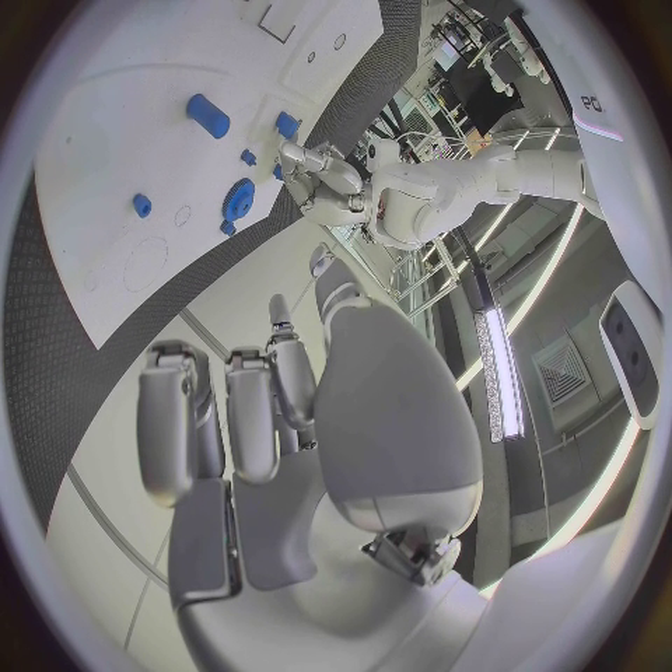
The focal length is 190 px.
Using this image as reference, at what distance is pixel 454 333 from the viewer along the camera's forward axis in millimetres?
2579

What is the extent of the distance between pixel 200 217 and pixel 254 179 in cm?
10.7

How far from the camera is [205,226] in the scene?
227 mm

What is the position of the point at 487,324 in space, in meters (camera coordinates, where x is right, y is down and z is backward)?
(0.569, -0.035, -0.543)

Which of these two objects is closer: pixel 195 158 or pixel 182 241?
pixel 195 158

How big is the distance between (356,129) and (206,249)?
0.52 metres

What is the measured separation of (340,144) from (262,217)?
309mm

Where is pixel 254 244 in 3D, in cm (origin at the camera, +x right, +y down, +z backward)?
(-21.1, -20.5, -47.8)

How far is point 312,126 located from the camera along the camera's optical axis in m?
0.27

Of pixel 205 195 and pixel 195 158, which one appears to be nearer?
pixel 195 158

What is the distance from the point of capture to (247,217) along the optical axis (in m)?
0.33

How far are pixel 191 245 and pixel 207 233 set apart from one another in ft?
0.11

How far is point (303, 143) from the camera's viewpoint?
29.4 cm

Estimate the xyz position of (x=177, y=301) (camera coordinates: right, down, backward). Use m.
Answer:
(-0.284, -0.051, -0.282)

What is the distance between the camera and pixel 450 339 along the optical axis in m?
2.58

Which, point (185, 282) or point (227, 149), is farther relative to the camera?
point (185, 282)

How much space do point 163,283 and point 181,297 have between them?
0.09 m

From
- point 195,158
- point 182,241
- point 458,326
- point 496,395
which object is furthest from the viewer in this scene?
point 458,326

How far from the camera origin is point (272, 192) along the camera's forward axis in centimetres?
34.8

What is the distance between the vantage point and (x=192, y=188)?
0.511 feet

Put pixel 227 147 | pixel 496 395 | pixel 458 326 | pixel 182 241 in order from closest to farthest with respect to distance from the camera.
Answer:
pixel 227 147 < pixel 182 241 < pixel 496 395 < pixel 458 326

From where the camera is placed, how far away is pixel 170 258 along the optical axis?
19.4cm

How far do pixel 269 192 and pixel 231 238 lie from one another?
108 mm
